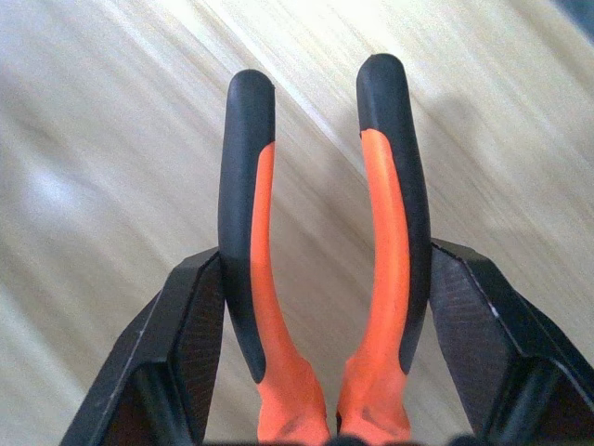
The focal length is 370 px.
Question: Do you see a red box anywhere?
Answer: no

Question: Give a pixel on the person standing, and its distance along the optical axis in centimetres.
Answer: can't see any person standing

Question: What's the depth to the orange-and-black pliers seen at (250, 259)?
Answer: 8.6 centimetres

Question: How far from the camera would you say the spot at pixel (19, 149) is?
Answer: 14.0 centimetres

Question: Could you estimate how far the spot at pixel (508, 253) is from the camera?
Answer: 13.9 centimetres

